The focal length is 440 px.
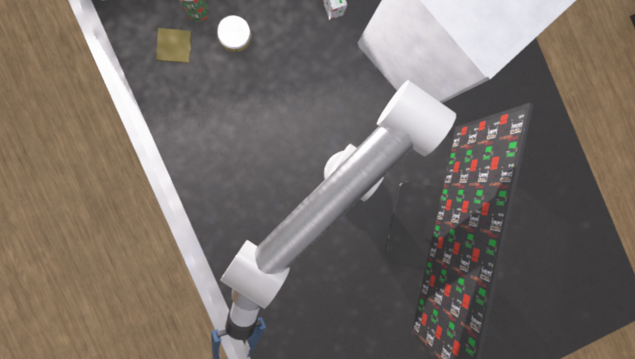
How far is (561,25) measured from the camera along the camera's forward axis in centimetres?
222.6

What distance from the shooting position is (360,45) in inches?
45.25

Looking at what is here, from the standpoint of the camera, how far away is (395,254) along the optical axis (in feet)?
3.793

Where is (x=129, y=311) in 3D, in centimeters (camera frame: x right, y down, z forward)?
(-86.0, 60.4, 201.0)

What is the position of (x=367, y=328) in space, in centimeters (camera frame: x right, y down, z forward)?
(13.3, 39.3, 115.7)

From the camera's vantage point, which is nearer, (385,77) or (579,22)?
(385,77)

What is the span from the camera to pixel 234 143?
44.52 inches

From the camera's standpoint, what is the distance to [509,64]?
1.203 m

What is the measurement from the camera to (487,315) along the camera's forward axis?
0.753m

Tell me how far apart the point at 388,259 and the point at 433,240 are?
15.1cm

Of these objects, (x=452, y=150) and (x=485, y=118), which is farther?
(x=452, y=150)

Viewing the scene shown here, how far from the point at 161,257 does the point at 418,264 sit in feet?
4.334

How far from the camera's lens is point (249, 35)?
3.622ft

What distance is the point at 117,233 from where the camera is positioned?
2.010 m

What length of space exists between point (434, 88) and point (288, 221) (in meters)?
0.460

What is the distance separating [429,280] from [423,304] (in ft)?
0.193

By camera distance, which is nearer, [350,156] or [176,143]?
[350,156]
